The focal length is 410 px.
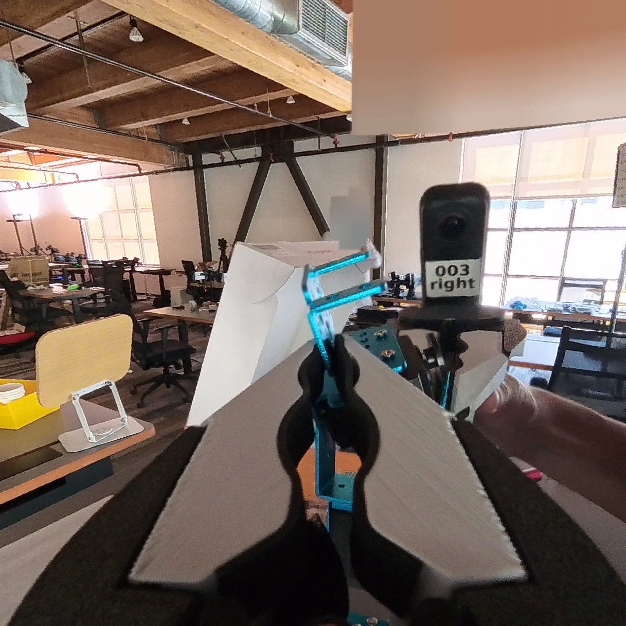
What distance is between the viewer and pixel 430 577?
5.7 cm

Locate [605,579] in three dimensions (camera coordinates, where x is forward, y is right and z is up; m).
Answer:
(0.055, 0.045, -0.041)

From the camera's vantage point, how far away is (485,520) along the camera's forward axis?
66 mm

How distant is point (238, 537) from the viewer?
0.064 meters

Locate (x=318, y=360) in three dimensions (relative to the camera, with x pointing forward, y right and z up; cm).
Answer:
(12.1, 0.2, -1.5)

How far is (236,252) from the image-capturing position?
527 mm

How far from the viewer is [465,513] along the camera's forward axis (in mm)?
67

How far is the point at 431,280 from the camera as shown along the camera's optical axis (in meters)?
0.310

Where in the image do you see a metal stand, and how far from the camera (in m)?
[84,363], 1.270 m

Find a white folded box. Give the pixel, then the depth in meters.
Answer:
[263,315], 0.526 meters

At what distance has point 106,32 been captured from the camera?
4.941m

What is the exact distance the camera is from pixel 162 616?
53mm

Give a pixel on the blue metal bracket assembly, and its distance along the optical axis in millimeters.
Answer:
(324, 464), 141 millimeters
